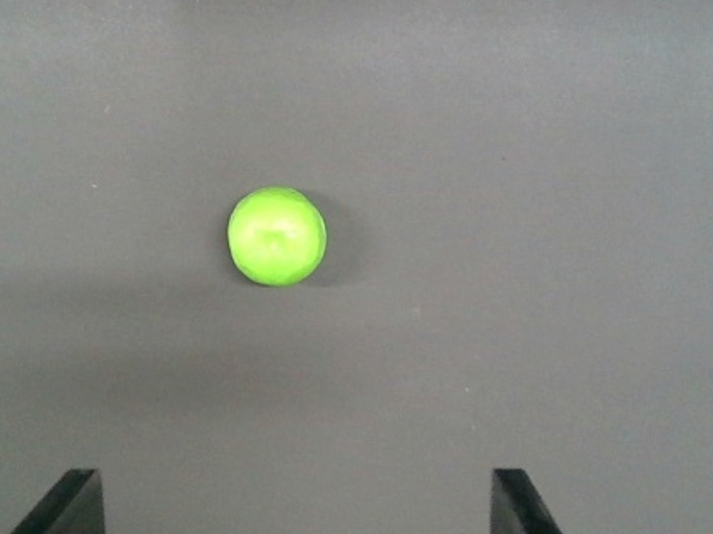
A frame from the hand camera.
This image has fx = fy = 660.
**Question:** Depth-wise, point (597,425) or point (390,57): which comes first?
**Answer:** Point (390,57)

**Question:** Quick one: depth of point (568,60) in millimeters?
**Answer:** 532mm

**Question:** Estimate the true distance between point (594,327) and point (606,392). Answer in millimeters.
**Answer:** 64mm

